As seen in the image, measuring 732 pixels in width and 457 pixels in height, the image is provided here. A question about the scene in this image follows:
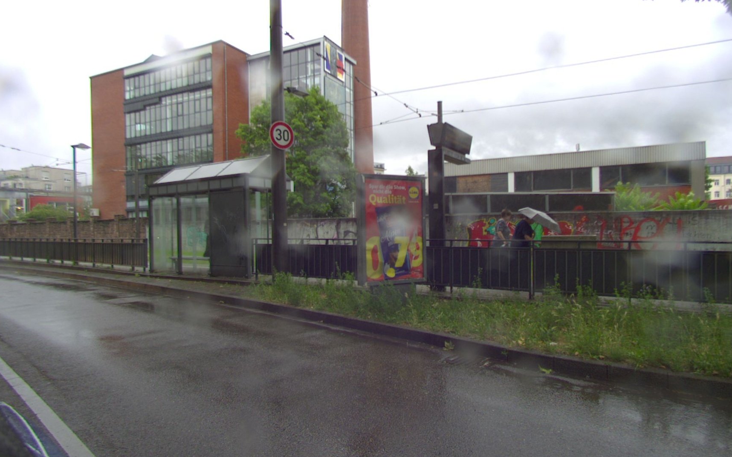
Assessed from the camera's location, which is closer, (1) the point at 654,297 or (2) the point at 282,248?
(1) the point at 654,297

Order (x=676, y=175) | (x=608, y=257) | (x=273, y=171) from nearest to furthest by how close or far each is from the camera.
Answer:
1. (x=608, y=257)
2. (x=273, y=171)
3. (x=676, y=175)

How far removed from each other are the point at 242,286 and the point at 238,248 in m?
0.96

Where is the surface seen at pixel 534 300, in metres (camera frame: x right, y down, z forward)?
(2.79, 1.16, 6.99)

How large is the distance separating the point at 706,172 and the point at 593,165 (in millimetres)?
4594

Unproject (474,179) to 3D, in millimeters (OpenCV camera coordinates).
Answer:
(6065, -2636, 23729)

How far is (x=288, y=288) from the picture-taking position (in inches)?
323

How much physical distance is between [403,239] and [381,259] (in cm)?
54

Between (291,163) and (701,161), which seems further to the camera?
(291,163)

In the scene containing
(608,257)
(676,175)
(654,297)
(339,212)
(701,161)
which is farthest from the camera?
(339,212)

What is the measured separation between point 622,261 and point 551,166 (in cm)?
1684

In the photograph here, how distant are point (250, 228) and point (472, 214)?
32.1 ft

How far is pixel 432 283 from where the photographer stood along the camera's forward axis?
313 inches

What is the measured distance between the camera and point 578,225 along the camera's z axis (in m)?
15.8

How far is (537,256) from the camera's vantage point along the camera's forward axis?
7.05 meters

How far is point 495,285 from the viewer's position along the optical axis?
24.3 ft

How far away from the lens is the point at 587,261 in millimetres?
6648

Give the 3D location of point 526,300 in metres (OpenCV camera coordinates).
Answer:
(2.67, 1.16, 7.06)

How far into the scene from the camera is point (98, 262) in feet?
48.8

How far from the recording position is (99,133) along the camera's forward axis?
4591 cm

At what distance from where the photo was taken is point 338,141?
109 ft

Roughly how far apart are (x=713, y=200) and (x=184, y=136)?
39.2 metres

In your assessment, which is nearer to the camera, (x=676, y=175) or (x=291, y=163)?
(x=676, y=175)
